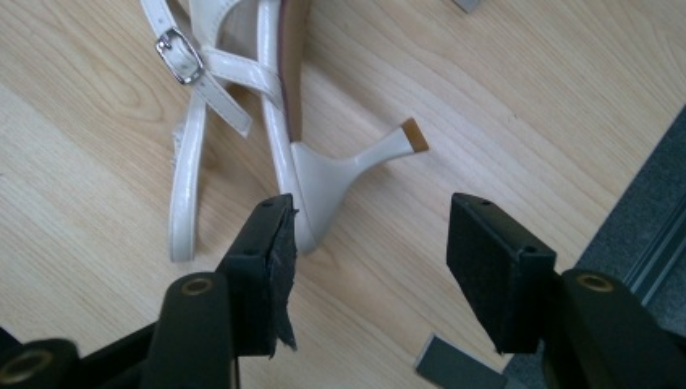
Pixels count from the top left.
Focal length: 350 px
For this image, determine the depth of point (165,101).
7 in
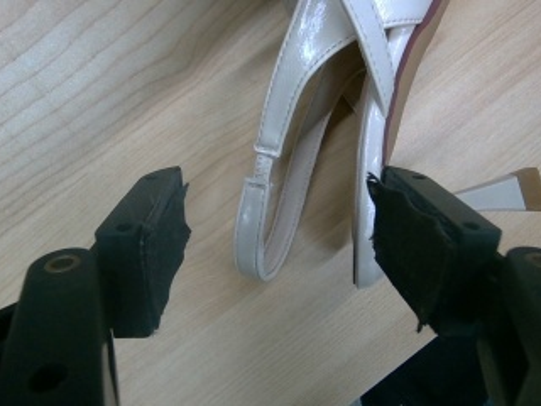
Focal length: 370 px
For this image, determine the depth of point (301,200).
7 in
